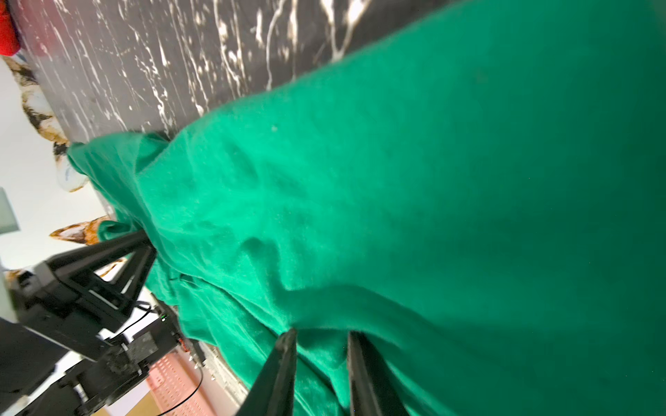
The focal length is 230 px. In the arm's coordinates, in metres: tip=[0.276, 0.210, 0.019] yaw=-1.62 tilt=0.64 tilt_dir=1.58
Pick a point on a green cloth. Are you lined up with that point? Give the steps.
Green cloth: pixel (519, 94)
Where the gripper would land if it went straight down: (331, 335)
Offset right in the picture ≈ 0.036 m
Offset up in the picture ≈ 0.087 m
Picture right, in the arm's axes = (cos(yaw), sin(yaw)) = (cos(-1.62), sin(-1.62)) = (-0.049, -0.999)
Picture up, in the arm's axes = (-sin(yaw), cos(yaw)) = (0.999, -0.049)
Move = offset right × picture right + offset up × picture up = 0.036 × (-0.049, -0.999) + 0.087 × (0.999, -0.049) = (0.085, -0.040) m
New position = tip + move = (0.276, 0.210) + (0.085, -0.040) = (0.361, 0.170) m
Distance to move = √(0.085² + (-0.040)²) = 0.094 m
Lined up (within 0.02 m)? 0.094 ≥ 0.02, so no
